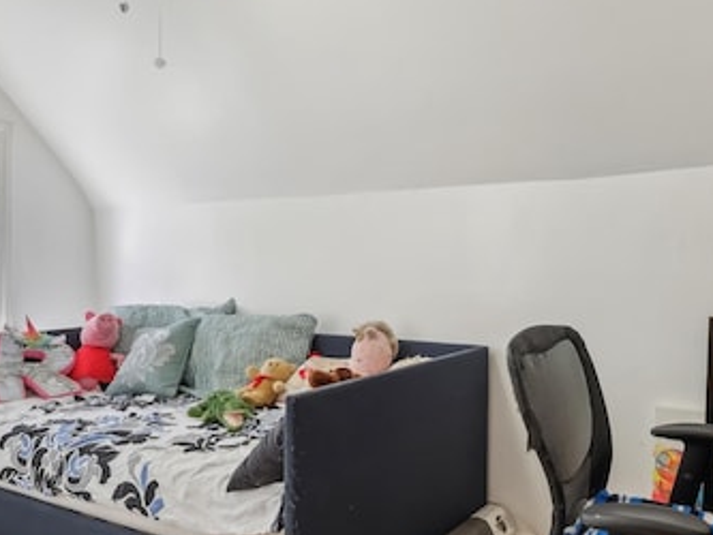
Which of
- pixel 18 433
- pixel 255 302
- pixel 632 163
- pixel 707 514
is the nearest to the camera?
pixel 707 514

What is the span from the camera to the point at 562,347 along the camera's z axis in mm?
1623

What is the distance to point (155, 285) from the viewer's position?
12.9 feet

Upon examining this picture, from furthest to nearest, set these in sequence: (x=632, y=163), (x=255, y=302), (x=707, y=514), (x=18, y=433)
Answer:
(x=255, y=302) → (x=18, y=433) → (x=632, y=163) → (x=707, y=514)

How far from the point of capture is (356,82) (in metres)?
2.54

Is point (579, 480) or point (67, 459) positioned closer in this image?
point (579, 480)

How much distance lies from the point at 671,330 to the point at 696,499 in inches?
28.8

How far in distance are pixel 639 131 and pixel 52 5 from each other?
8.44 feet

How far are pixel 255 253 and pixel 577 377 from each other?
2.14 meters

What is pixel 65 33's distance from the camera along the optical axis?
10.4 feet

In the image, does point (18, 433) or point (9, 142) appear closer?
point (18, 433)

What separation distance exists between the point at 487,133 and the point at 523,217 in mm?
360

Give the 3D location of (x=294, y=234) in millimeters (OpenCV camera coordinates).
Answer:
(-282, -164, 3254)

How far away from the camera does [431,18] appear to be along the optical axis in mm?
2151

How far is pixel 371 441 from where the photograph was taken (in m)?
1.88

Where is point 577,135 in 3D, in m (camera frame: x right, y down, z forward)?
(0.80, -0.48, 2.21)

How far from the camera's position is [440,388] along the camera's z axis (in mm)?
2199

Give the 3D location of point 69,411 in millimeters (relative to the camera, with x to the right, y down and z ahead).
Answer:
(-1141, 590, 2880)

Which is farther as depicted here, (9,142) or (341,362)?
(9,142)

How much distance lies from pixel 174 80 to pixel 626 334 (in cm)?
226

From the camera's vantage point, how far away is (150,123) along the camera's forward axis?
341cm

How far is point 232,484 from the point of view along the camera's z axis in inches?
73.9

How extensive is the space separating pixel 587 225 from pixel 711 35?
2.62 ft
